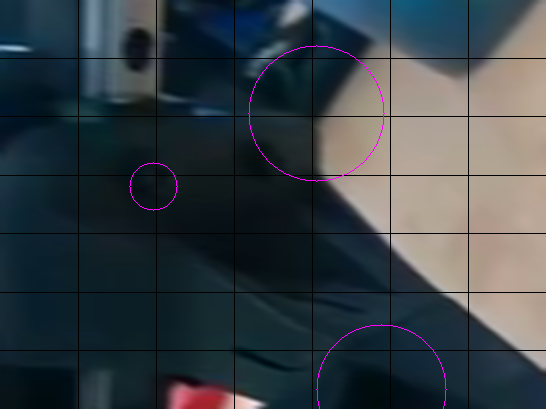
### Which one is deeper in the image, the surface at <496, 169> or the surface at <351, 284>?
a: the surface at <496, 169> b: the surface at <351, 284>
a

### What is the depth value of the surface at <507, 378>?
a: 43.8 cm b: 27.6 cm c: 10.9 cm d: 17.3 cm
c

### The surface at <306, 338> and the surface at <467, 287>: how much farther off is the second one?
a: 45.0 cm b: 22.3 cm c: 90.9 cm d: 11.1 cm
b

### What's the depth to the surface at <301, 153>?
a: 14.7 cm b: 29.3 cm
a

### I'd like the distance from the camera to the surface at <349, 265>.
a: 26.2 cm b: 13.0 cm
b

